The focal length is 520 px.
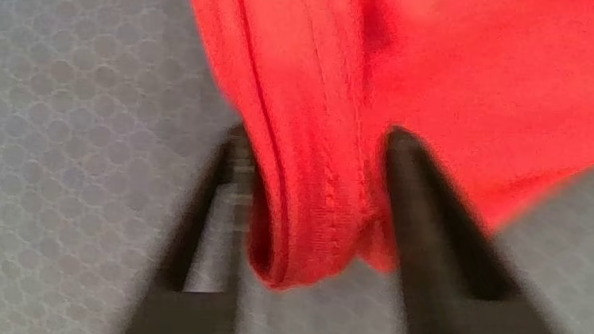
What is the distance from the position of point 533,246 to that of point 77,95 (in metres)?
0.144

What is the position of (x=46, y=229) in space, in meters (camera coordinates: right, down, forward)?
(-0.074, 0.018, 0.149)

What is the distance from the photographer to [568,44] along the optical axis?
0.461ft

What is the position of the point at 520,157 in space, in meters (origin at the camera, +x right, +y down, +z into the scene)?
(0.060, -0.003, 0.142)

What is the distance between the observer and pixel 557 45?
0.461 feet

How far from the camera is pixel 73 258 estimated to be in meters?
0.150

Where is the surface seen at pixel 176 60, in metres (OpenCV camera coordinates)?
(-0.036, -0.032, 0.151)

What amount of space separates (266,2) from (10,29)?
0.082m

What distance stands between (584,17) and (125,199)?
0.452ft

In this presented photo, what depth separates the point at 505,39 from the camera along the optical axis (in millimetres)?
140

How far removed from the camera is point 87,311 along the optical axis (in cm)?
15.2

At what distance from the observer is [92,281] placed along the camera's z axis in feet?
0.495

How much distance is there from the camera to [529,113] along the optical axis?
0.465 feet

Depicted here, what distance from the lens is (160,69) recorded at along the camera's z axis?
0.495 feet

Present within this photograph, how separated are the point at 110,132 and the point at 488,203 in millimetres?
110

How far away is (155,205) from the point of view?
0.151 m

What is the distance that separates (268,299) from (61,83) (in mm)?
89

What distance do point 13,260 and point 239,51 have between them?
92 mm
